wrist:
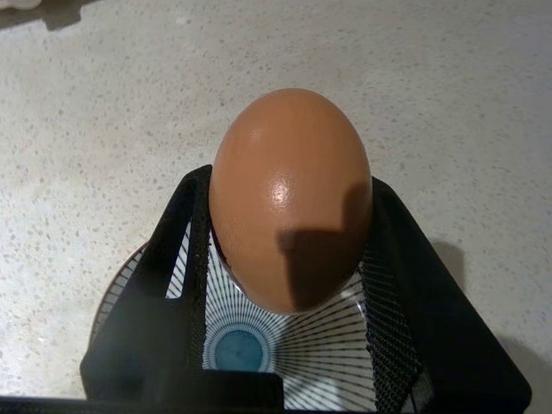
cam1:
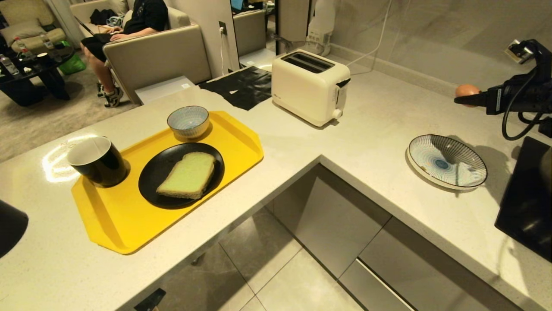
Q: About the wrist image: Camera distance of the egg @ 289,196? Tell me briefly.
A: The depth of the egg @ 289,196 is 87mm.
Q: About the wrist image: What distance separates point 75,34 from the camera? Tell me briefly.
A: From where the picture was taken, point 75,34 is about 325mm away.
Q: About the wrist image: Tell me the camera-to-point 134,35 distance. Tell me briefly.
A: Relative to the camera, point 134,35 sits at a depth of 330mm.
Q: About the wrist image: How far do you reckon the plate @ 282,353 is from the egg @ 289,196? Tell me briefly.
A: The egg @ 289,196 lies at a distance from the plate @ 282,353 of about 201mm.
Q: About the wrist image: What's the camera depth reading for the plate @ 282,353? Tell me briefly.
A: The plate @ 282,353 lies at roughly 263mm from the camera.
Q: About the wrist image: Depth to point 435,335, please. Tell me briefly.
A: The estimated depth of point 435,335 from the camera is 71mm.
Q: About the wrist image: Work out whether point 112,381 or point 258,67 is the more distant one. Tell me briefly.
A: Between point 112,381 and point 258,67, the object deeper in the scene is point 258,67.
